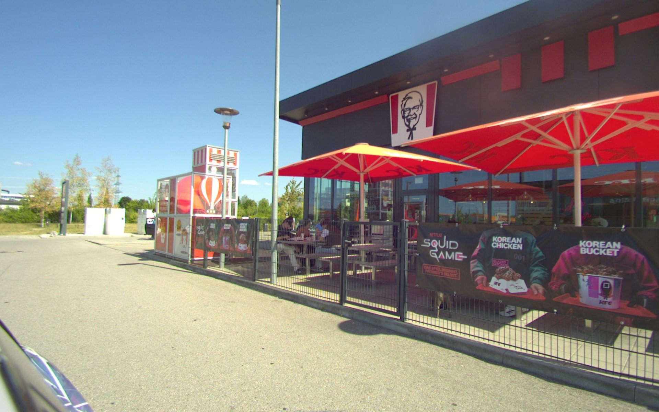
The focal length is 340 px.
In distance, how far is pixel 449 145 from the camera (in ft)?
20.0

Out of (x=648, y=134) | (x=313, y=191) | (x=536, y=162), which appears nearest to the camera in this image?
(x=648, y=134)

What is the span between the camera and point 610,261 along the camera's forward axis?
289 centimetres

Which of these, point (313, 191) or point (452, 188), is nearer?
point (452, 188)

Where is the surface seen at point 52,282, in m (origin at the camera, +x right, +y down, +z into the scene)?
(-5.92, 1.64, 7.46)

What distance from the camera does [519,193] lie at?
48.2 feet

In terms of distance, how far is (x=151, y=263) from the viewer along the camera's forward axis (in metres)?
10.3

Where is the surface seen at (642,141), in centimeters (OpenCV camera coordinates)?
(549, -106, 591)

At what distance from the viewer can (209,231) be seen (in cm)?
854

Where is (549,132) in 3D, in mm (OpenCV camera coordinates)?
(4137, -1295, 6301)

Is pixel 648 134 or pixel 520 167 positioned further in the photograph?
pixel 520 167

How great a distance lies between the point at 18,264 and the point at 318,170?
31.4 ft

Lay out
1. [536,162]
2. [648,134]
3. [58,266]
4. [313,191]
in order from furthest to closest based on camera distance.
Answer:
[313,191] > [58,266] > [536,162] > [648,134]

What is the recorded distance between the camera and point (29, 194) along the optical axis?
39.5 m

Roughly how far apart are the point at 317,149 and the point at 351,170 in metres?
6.11

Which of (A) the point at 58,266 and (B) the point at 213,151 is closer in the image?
(A) the point at 58,266

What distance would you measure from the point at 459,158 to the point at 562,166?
2426mm

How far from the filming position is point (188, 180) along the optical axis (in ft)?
38.4

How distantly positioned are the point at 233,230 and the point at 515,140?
6.00 meters

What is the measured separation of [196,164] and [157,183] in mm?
1483

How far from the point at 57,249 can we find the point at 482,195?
19.8 meters

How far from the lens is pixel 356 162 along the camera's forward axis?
9.61 metres

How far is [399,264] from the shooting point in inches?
404
